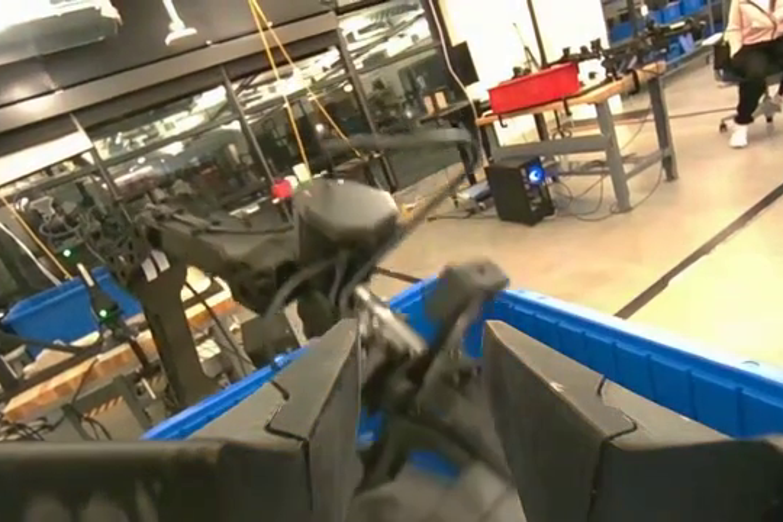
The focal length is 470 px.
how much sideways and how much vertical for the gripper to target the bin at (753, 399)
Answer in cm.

Right 20.9cm, down 12.3cm.

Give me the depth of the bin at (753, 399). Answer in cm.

28.1cm.

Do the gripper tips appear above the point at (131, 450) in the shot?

Yes.

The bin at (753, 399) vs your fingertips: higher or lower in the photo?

Lower.

